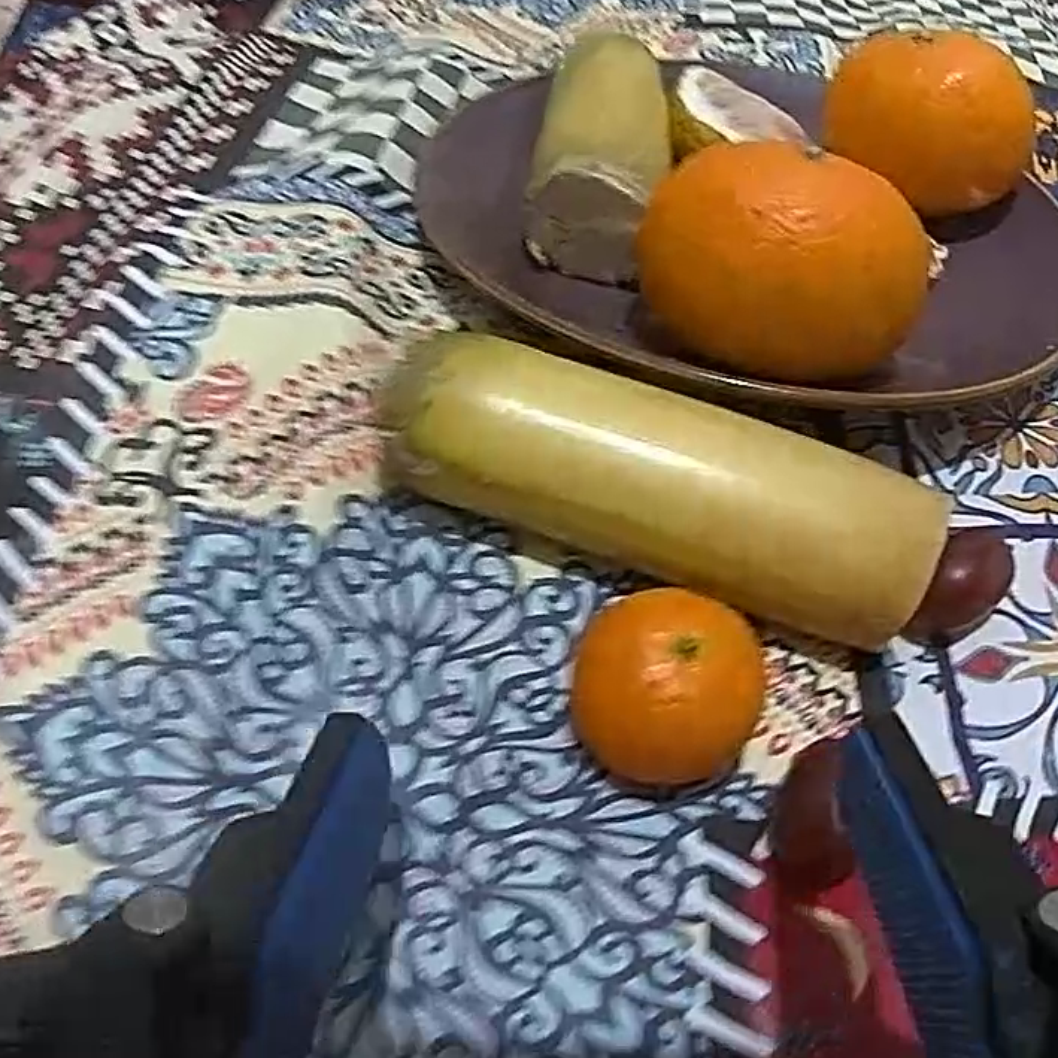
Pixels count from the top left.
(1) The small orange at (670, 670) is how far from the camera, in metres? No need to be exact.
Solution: 0.14 m
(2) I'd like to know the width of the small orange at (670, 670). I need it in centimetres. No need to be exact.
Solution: 3 cm
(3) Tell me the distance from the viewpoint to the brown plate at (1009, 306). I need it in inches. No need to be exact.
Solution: 9 in
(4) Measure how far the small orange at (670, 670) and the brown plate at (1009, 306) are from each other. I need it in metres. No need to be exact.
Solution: 0.15 m
